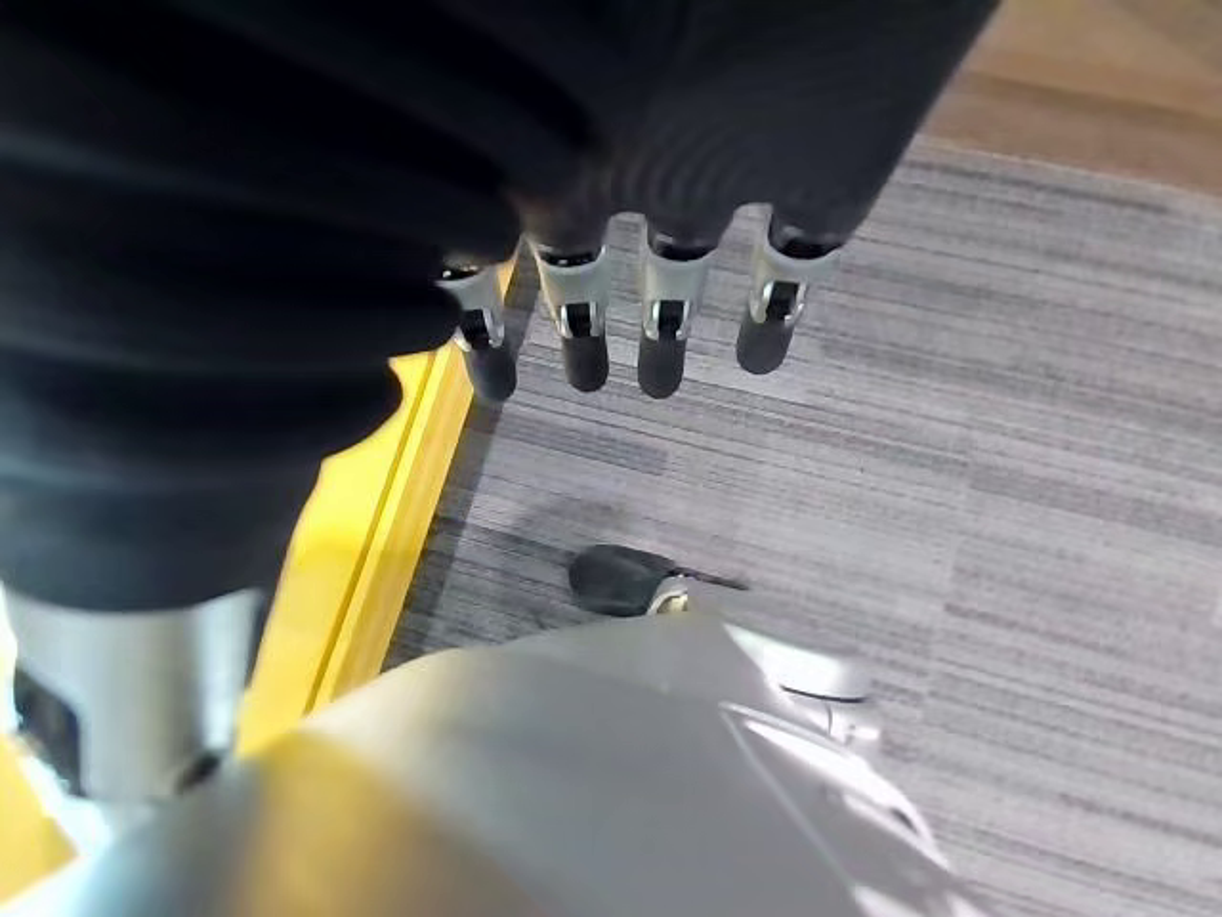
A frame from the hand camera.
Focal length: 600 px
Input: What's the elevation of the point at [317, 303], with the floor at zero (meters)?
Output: 0.545
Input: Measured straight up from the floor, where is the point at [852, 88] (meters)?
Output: 0.535
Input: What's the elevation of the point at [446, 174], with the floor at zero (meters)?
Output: 0.543
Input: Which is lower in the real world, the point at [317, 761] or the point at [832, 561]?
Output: point at [832, 561]
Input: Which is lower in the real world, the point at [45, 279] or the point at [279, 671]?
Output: point at [279, 671]
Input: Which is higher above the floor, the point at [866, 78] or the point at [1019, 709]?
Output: point at [866, 78]
